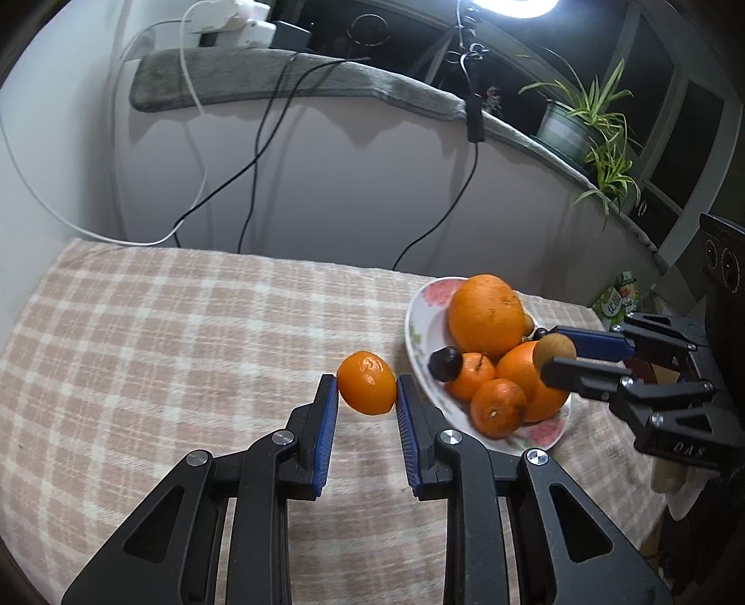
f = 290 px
Query: Is the breadth of the small orange smaller than 4.8 cm?
Result: yes
Query: depth check: the small orange vs the table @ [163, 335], which is farther
Use a full sentence.
Result: For the small orange versus the table, the deeper object is the table.
Query: What's the as-the-crow-flies distance from the table to the small dark fruit @ [445, 363]? Use a full sentence.
Result: The distance separating the table and the small dark fruit is roughly 20.2 cm.
